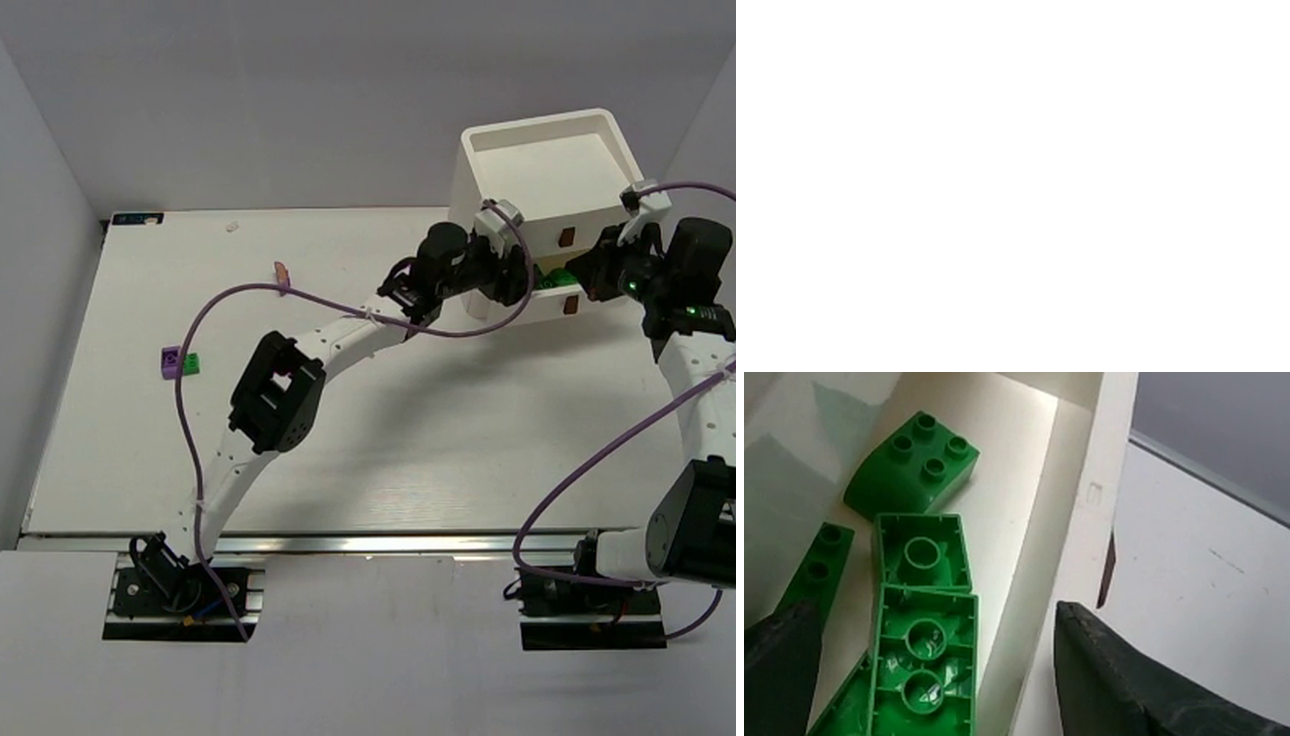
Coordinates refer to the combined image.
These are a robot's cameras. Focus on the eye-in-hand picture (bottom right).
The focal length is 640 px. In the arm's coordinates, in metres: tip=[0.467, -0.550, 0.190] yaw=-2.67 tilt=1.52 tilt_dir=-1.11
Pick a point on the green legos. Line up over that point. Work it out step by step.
Green legos: pixel (924, 665)
Going straight down, the gripper lands at: (901, 703)
Offset right in the picture ≈ 0.006 m
Offset up in the picture ≈ 0.012 m
Picture right, in the arm's axes = (cos(yaw), sin(yaw)) = (cos(-2.67), sin(-2.67)) = (-0.891, -0.454)
Picture up, in the arm's axes = (-sin(yaw), cos(yaw)) = (0.454, -0.891)
Move = offset right · picture right + offset up · picture up = 0.006 · (-0.891, -0.454) + 0.012 · (0.454, -0.891) = (0.000, -0.013) m
New position = tip + move = (0.467, -0.550) + (0.000, -0.013) = (0.467, -0.563) m
Distance to move = √(0.000² + (-0.013)²) = 0.013 m
Lined up already (within 0.02 m)? 0.013 < 0.02, so yes
